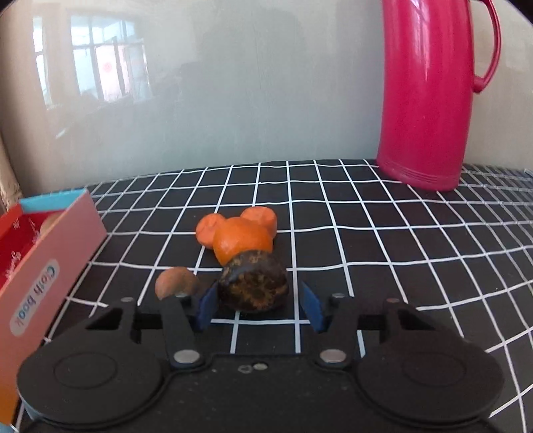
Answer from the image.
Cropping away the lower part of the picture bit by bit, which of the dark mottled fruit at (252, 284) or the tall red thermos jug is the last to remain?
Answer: the tall red thermos jug
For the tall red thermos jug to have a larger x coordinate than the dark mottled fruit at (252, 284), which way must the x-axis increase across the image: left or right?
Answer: right
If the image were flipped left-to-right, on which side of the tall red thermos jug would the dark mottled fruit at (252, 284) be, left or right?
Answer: right
